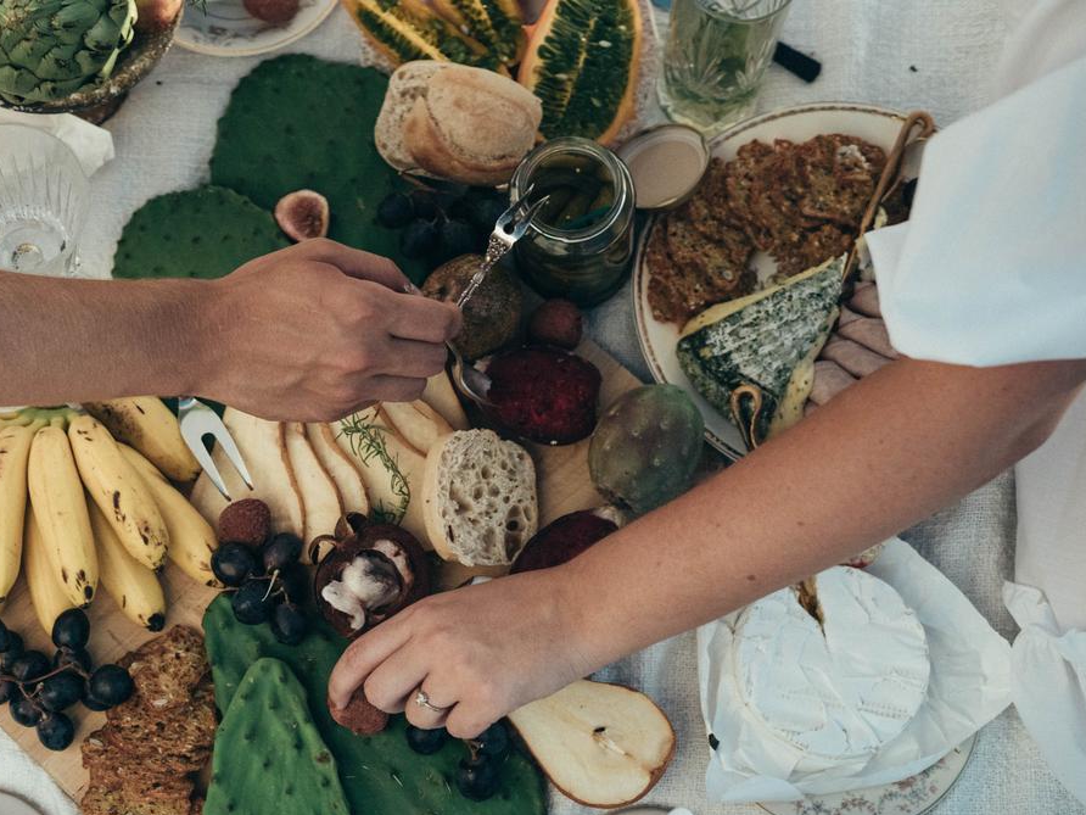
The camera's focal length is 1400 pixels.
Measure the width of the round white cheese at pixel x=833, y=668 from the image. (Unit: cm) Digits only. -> 11.0
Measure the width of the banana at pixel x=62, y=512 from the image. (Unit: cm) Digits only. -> 2.9
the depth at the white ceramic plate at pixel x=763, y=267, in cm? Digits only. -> 83.9
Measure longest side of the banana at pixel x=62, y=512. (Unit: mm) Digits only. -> 108
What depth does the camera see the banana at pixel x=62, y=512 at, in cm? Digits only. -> 82.2
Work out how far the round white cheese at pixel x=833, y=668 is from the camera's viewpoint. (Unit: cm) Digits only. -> 80.4
